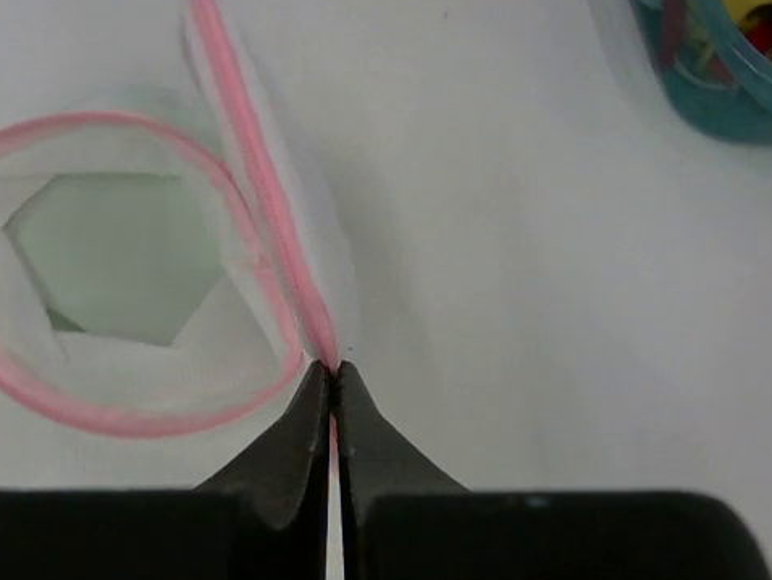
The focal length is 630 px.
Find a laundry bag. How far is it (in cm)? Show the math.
Location: (134, 257)
Opposite edges: (49, 115), (247, 413)
Size in pixels = √((247 − 49)² + (413 − 115)²) = 358 px
Physical size ≈ 20.7 cm
Depth = focal length × physical size ÷ size in pixels = 630 × 20.7 ÷ 358 = 36.4 cm
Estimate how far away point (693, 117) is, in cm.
43.2
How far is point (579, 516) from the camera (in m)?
0.03
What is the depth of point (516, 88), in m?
0.42
